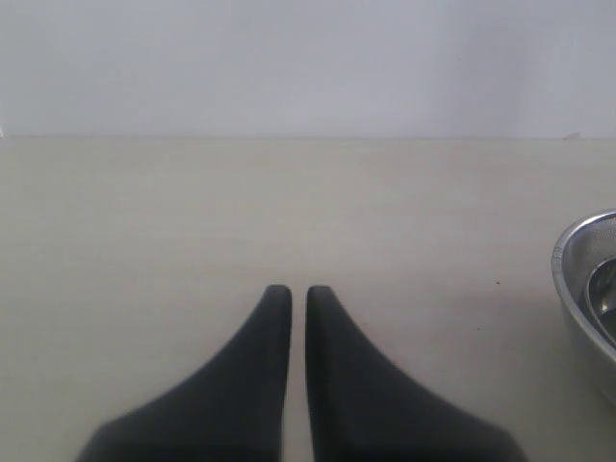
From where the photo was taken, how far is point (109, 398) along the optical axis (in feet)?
1.042

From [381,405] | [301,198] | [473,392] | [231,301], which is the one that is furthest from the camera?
[301,198]

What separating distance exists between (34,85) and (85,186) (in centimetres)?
19.6

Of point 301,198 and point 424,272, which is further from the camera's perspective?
point 301,198

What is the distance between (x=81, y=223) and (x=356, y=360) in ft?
1.592

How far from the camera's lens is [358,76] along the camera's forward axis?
2.083ft

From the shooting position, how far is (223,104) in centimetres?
66.1

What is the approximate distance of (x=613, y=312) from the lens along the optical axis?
343 mm

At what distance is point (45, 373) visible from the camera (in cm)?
33.6

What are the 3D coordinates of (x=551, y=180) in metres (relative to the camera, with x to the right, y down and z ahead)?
(0.294, -0.035, 0.571)

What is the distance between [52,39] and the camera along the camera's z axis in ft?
2.030

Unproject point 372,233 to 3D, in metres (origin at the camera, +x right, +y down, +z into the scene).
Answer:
(0.067, 0.024, 0.480)

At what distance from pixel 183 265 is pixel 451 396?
25.3cm

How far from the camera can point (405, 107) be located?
657 mm

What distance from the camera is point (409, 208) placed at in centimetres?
52.1

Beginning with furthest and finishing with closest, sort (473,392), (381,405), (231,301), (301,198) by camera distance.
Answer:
(301,198) → (231,301) → (473,392) → (381,405)

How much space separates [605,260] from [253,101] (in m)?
0.464

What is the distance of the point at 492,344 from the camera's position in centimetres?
35.4

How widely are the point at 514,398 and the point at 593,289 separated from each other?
0.096m

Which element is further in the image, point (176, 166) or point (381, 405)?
point (176, 166)

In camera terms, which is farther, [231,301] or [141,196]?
[141,196]

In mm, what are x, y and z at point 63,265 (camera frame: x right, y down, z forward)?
(-223, 51, 440)

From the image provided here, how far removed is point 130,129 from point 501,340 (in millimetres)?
559
